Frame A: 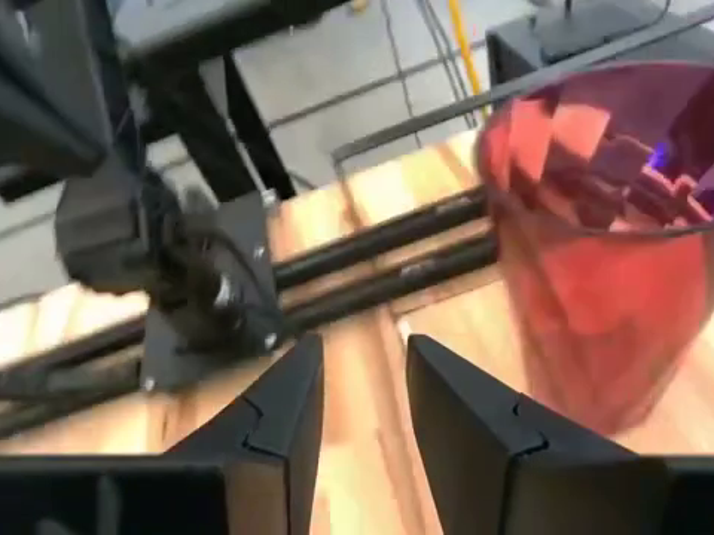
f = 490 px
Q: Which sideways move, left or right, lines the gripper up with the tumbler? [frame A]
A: Right
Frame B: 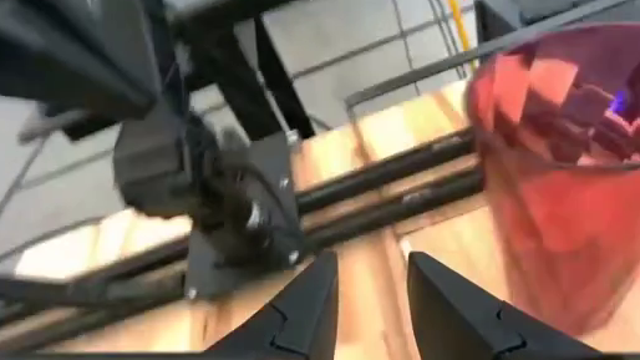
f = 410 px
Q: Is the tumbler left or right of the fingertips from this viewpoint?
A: Right
